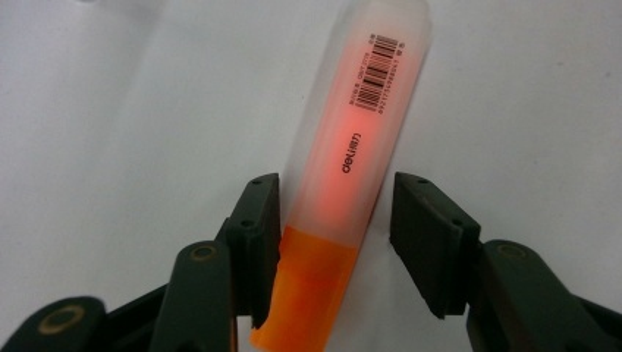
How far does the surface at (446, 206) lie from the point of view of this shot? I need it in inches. Its depth is about 3.0 inches.
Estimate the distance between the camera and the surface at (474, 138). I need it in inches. Roughly 4.4 inches.
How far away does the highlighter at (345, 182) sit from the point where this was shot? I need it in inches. I'd estimate 3.9 inches.
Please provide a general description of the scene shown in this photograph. A highlighter with a translucent body and an orange end lies diagonally on a pale surface. The two dark jaws of a gripper are positioned on either side of it. A barcode and black lettering are printed on the body of the highlighter.
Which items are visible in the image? A highlighter and the two dark jaws of a gripper are visible.
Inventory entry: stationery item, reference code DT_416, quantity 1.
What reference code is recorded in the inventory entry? DT_416
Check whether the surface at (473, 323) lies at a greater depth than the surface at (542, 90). Nope.
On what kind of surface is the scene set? The scene is set on a plain, pale whitish surface.
